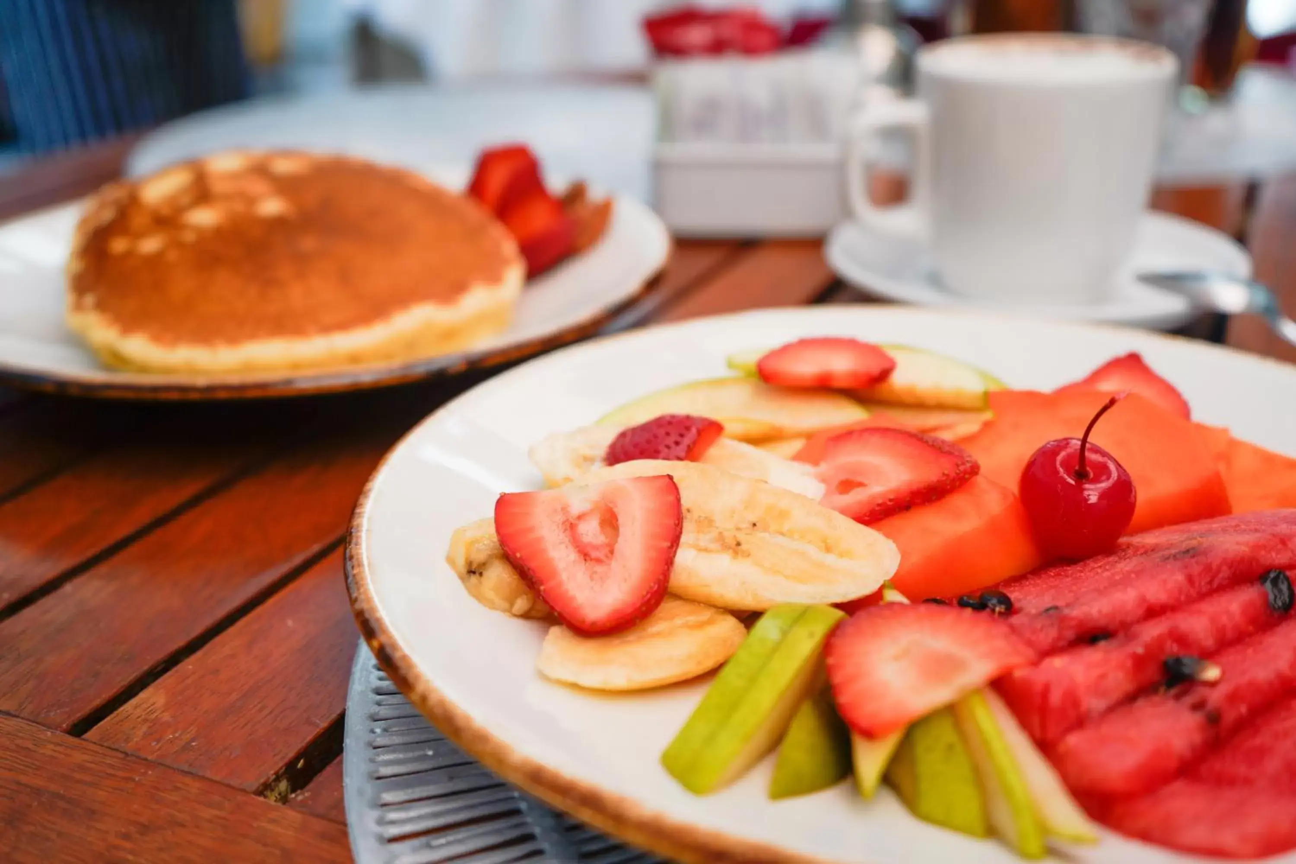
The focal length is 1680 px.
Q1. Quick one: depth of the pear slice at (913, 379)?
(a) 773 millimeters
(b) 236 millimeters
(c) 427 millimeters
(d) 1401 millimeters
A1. c

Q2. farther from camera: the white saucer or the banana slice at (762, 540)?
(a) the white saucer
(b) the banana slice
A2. a

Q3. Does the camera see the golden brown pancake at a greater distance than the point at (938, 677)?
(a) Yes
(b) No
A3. a

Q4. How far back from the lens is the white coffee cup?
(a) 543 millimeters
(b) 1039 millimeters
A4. a

